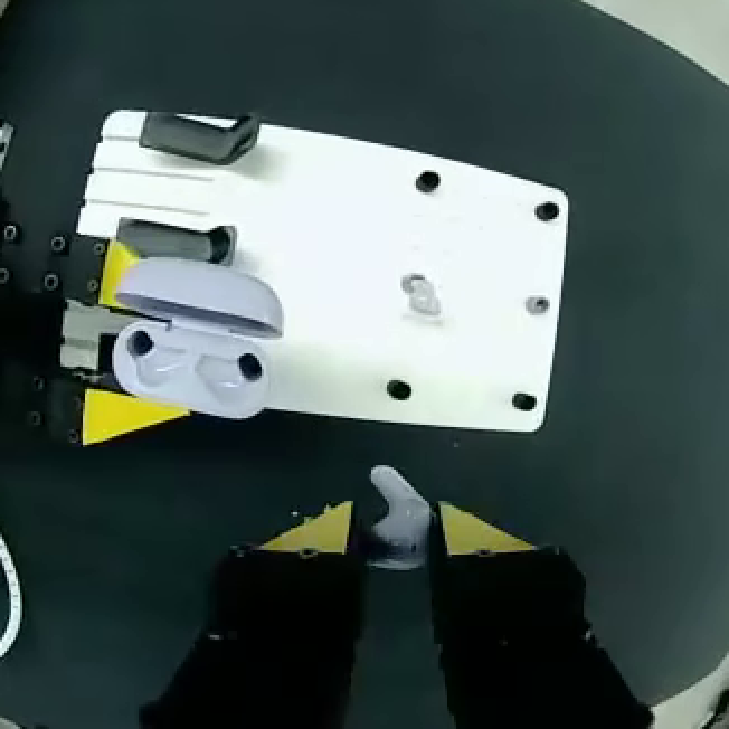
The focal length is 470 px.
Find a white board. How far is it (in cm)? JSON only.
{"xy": [332, 215], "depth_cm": 25.8}
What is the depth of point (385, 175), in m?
0.26
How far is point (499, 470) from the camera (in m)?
0.29
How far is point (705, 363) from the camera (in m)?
0.34
